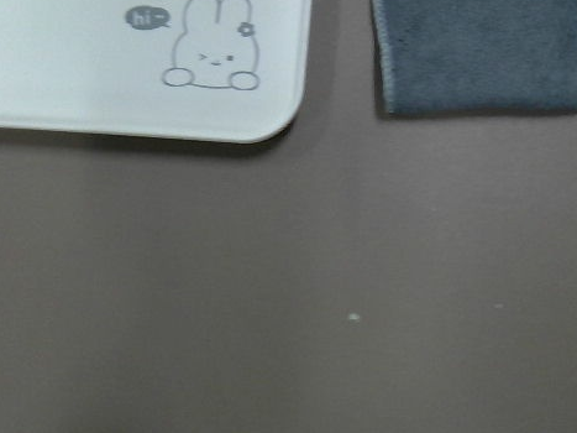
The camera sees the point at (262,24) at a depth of 365 mm.
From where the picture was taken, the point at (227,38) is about 366 mm away.
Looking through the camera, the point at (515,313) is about 321 mm away.
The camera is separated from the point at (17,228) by 360 mm.
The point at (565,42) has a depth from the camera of 336 mm.
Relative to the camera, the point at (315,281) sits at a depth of 336 mm.
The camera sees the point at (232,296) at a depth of 339 mm.
